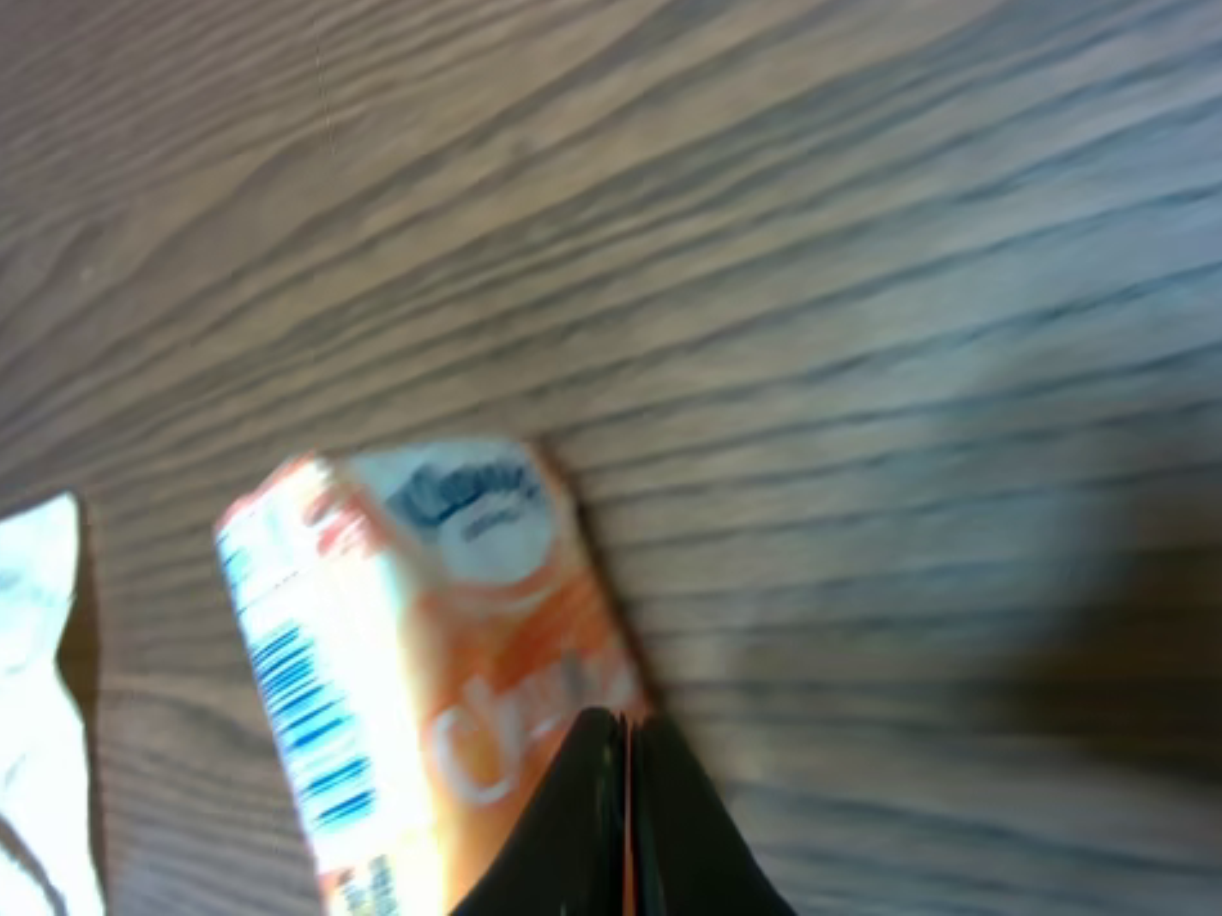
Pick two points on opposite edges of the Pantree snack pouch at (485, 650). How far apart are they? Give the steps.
Actual span ≈ 5.1 cm
Edge pixels: (270, 717), (609, 612)
Span in pixels = √((609 − 270)² + (717 − 612)²) = 355 px
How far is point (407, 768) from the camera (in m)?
0.093
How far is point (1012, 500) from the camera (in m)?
0.110
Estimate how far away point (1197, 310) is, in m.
0.101
